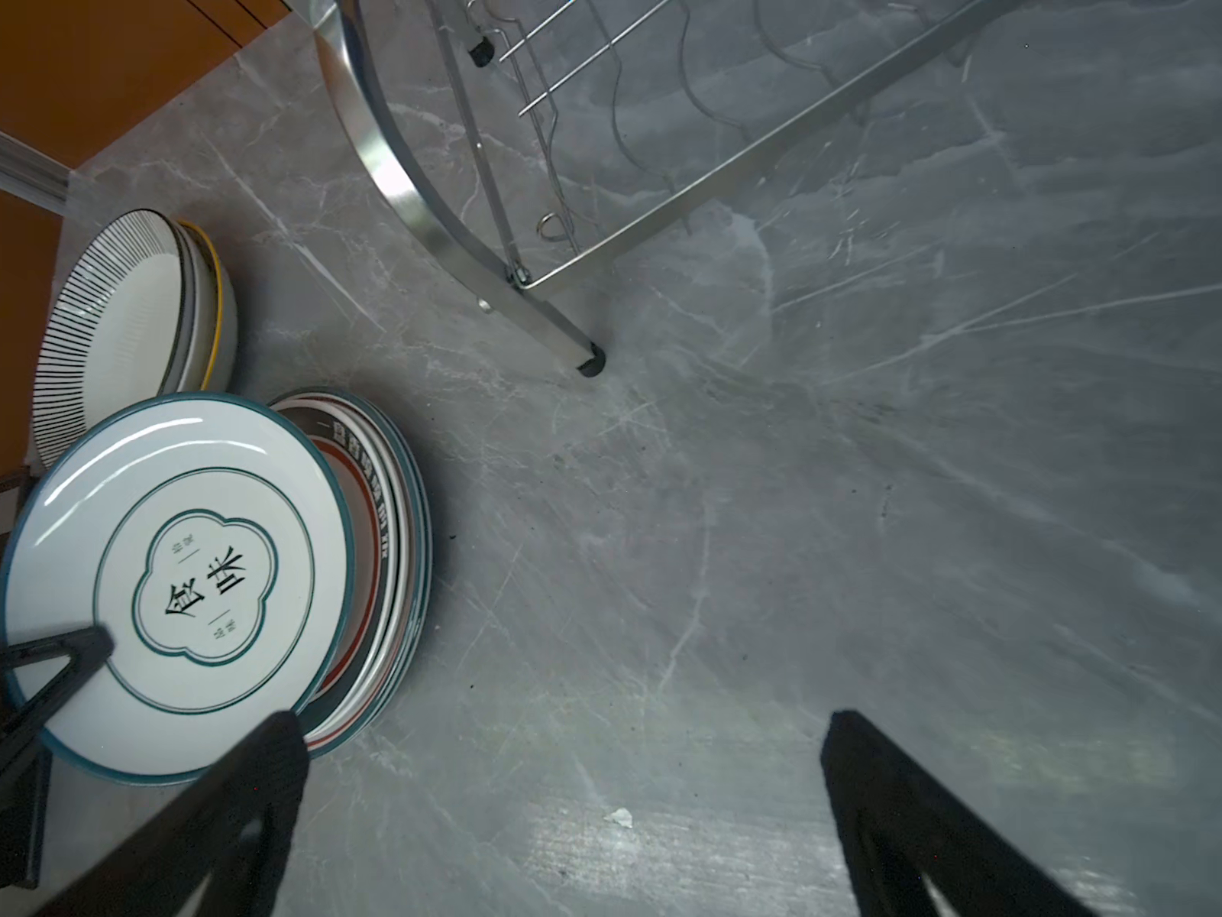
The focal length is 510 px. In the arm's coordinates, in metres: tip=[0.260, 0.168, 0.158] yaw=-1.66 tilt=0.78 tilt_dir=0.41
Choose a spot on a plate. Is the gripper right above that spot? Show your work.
Plate: at (184, 533)
Where the gripper would land: (721, 640)
Error right in the image: about -0.284 m
Error up in the image: about 0.044 m
Image right, in the arm's axes = (cos(yaw), sin(yaw)) = (cos(-1.66), sin(-1.66)) = (-0.089, -0.996)
Image up, in the arm's axes = (-sin(yaw), cos(yaw)) = (0.996, -0.089)
Move = error right * image right + error up * image up = -0.284 * (-0.089, -0.996) + 0.044 * (0.996, -0.089) = (0.069, 0.279) m
Goal = tip + move = (0.260, 0.168) + (0.069, 0.279) = (0.329, 0.447) m
Distance to move = sqrt(0.069^2 + 0.279^2) = 0.287 m
Lined up (within 0.02 m)? 0.287 >= 0.02, so no
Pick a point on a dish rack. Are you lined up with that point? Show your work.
Dish rack: at (494, 36)
Where the gripper would land: (721, 640)
Error right in the image: about -0.133 m
Error up in the image: about 0.358 m
Image right, in the arm's axes = (cos(yaw), sin(yaw)) = (cos(-1.66), sin(-1.66)) = (-0.089, -0.996)
Image up, in the arm's axes = (-sin(yaw), cos(yaw)) = (0.996, -0.089)
Move = error right * image right + error up * image up = -0.133 * (-0.089, -0.996) + 0.358 * (0.996, -0.089) = (0.368, 0.101) m
Goal = tip + move = (0.260, 0.168) + (0.368, 0.101) = (0.628, 0.269) m
Distance to move = sqrt(0.368^2 + 0.101^2) = 0.382 m
Lined up (within 0.02 m)? 0.382 >= 0.02, so no
